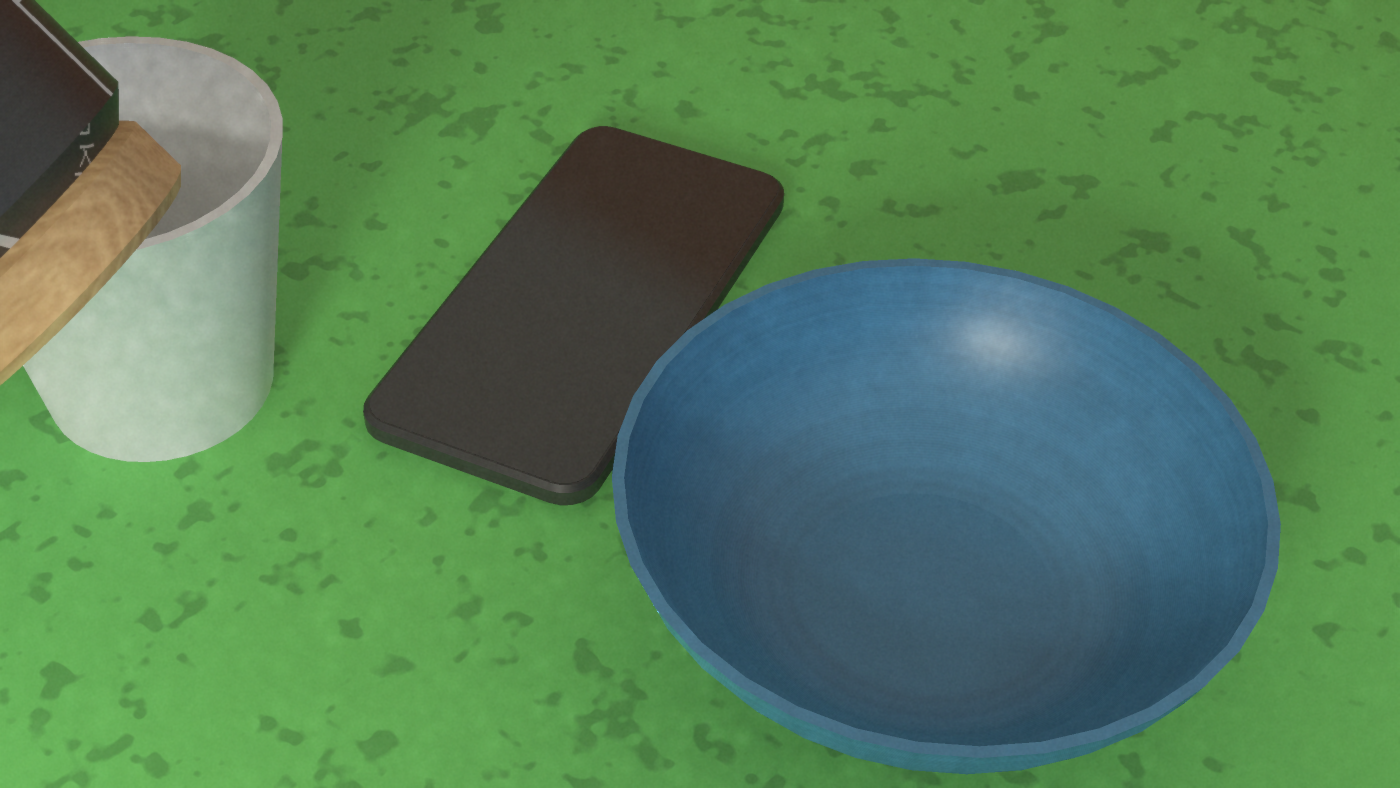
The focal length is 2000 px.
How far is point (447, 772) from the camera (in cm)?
48.2
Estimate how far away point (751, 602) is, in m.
0.51
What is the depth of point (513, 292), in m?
0.59
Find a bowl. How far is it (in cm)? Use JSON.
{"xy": [945, 513], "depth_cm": 53.8}
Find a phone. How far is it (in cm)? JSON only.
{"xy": [573, 313], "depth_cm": 58.4}
